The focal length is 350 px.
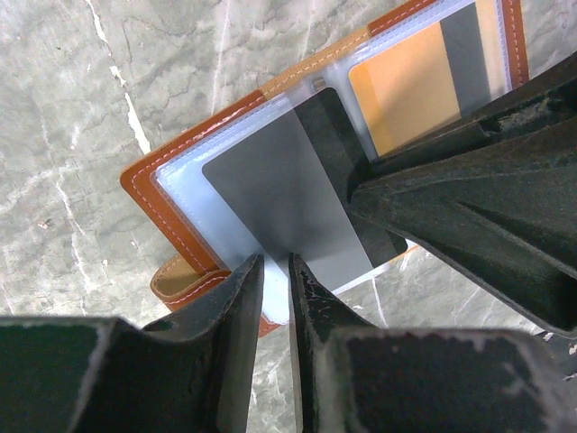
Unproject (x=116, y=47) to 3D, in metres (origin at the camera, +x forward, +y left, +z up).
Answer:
(0.109, 0.053, 0.053)

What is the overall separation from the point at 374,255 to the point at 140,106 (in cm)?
11.4

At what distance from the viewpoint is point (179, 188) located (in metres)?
0.125

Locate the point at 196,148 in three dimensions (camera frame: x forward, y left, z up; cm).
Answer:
(12.0, 3.1, 2.4)

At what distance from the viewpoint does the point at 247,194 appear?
0.131 metres

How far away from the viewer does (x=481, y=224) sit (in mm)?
109

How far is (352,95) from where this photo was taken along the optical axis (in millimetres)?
127

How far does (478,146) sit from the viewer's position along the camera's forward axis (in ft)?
0.378

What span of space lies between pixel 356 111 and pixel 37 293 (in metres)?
0.142

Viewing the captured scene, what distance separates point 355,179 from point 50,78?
0.358ft

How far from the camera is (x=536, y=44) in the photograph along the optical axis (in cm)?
14.8

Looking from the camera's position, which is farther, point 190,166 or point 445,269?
point 445,269

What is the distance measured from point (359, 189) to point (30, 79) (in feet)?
0.368

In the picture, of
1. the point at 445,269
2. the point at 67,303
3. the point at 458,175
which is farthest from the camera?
the point at 445,269

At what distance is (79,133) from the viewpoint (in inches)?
4.59

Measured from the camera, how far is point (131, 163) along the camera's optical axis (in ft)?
0.409

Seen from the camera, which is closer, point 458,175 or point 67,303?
point 458,175

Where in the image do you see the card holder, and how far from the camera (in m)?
[144, 191], 0.123 m
